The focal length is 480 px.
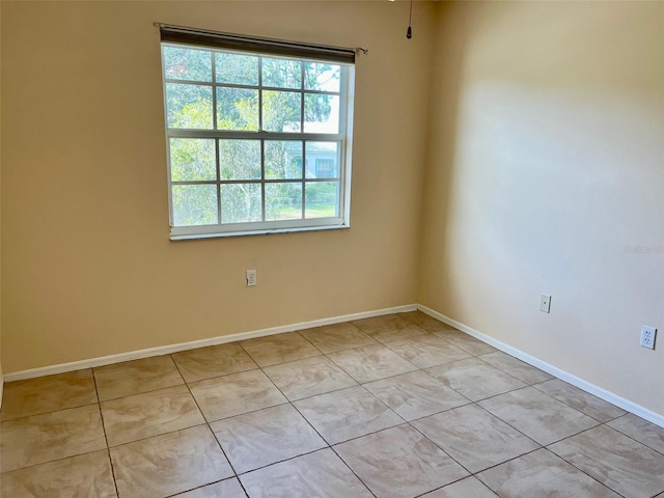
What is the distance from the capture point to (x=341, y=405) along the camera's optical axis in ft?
8.17

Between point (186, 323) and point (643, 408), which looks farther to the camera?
point (186, 323)

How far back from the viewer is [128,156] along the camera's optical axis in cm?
271

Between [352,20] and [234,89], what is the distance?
936 millimetres

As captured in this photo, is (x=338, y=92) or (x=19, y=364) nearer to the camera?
(x=19, y=364)

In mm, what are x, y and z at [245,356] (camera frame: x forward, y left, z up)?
(3029, 546, -677)

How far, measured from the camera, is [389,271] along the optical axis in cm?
379

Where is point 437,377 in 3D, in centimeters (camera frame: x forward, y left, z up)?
(283, -62, -75)

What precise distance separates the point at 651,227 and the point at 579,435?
106cm

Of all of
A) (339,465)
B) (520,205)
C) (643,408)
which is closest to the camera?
(339,465)

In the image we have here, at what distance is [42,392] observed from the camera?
2.53 metres

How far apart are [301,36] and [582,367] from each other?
2.61 m

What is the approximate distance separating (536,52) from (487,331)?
1815 millimetres

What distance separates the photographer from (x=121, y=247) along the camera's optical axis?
279 cm

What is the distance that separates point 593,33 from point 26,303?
11.0ft

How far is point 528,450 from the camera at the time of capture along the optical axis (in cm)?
216

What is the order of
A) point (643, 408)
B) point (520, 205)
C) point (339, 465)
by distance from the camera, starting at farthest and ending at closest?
point (520, 205) → point (643, 408) → point (339, 465)

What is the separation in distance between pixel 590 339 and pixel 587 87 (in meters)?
1.37

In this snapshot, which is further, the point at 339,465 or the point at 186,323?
the point at 186,323

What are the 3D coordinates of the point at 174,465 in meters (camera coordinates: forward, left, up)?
(1.99, 0.65, -0.90)

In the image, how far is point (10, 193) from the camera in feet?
8.12

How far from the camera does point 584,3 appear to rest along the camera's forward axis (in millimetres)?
2537

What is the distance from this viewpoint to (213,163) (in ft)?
9.94
